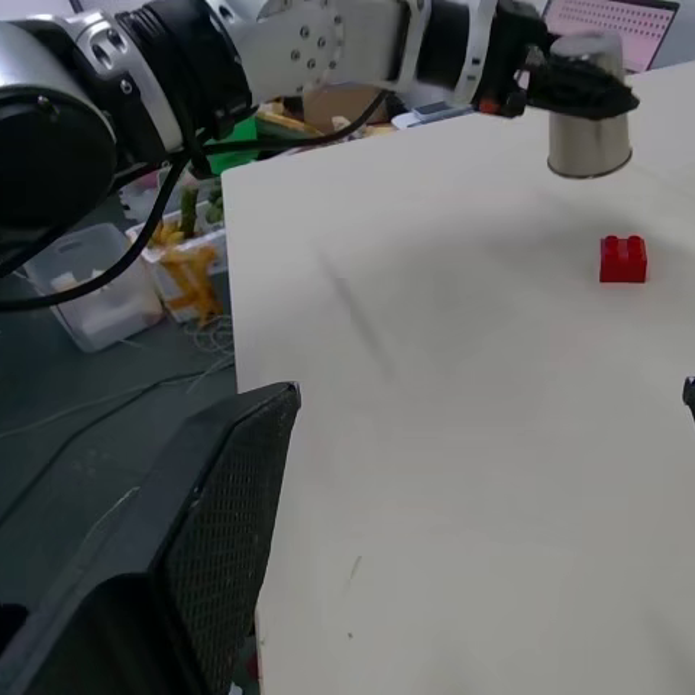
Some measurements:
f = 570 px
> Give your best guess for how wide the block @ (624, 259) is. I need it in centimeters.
3.0 centimeters
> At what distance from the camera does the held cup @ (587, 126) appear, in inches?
14.9 inches
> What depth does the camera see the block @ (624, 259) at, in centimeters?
38.0 centimeters
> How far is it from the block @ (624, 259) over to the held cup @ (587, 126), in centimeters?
9.2 centimeters
